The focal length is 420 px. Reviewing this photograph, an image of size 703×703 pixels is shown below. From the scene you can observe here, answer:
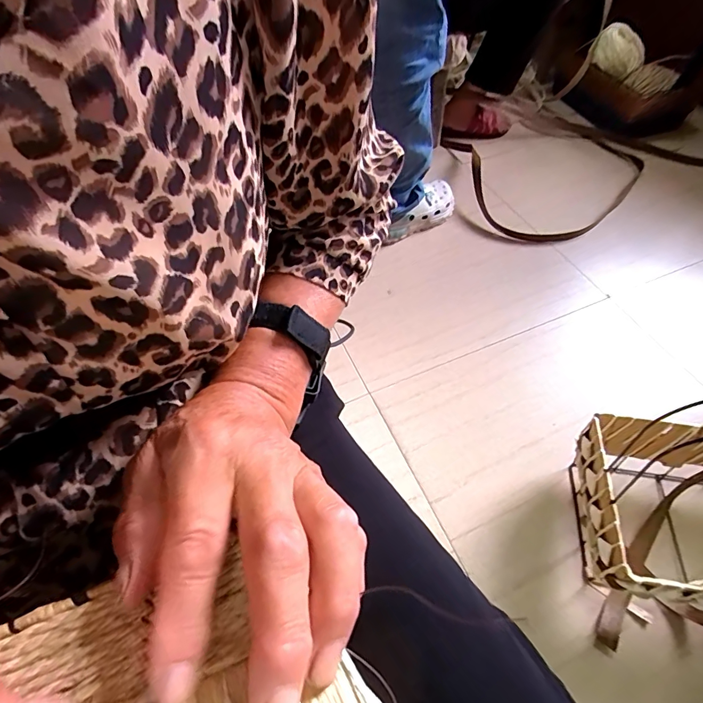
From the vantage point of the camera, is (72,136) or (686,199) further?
(686,199)

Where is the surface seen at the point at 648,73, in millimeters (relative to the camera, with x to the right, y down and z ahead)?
(872, -814, 1224)

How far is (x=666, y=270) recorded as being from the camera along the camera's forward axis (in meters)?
1.141

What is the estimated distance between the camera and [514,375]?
0.834m

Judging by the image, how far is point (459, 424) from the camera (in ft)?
2.483

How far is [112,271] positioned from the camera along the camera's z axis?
0.491ft

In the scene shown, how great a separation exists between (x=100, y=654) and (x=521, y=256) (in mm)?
1084

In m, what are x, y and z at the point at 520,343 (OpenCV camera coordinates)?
(0.361, -0.018, 0.893)

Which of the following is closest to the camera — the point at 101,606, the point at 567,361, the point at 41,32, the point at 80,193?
the point at 41,32

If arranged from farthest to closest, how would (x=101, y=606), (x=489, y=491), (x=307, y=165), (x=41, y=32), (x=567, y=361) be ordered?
(x=567, y=361), (x=489, y=491), (x=307, y=165), (x=101, y=606), (x=41, y=32)

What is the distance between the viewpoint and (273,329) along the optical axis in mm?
261

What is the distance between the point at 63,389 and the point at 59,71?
11.4cm

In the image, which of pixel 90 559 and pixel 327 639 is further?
pixel 90 559

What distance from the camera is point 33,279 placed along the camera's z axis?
143 mm

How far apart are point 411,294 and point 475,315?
15.4 centimetres

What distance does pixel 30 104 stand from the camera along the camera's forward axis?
0.108m

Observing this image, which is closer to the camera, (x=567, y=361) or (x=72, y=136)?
(x=72, y=136)

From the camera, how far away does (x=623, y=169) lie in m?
1.196

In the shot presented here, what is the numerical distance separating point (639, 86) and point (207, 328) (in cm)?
159.1

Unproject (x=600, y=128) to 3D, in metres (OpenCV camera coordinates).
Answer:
(0.775, -0.694, 1.300)

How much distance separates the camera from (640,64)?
4.042ft

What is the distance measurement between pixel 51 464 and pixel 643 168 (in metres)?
1.473

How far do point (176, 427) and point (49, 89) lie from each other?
12.8 cm
